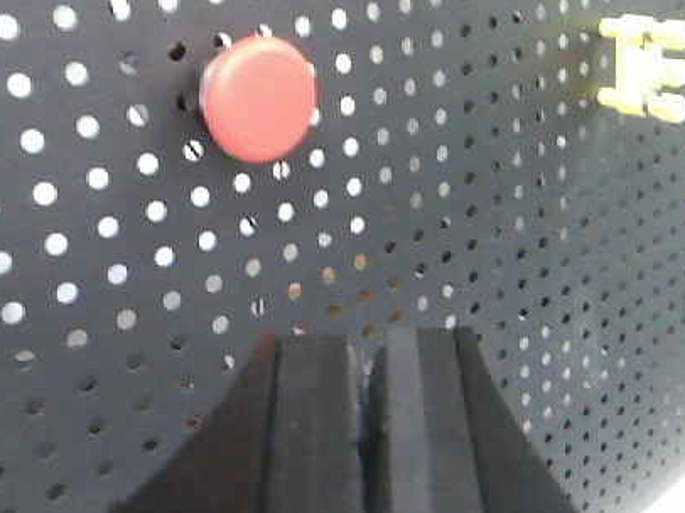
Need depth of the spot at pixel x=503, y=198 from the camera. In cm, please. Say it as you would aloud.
Thirty-seven centimetres
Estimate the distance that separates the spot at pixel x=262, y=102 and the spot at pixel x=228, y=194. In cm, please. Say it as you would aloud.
Four centimetres
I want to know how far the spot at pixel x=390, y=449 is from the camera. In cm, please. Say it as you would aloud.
Nine centimetres
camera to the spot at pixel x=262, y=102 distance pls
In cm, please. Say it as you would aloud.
Twenty-five centimetres
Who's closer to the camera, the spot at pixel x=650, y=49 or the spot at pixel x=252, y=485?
The spot at pixel x=252, y=485
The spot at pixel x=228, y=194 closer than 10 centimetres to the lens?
No
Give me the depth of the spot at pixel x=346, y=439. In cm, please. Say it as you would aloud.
Nine centimetres
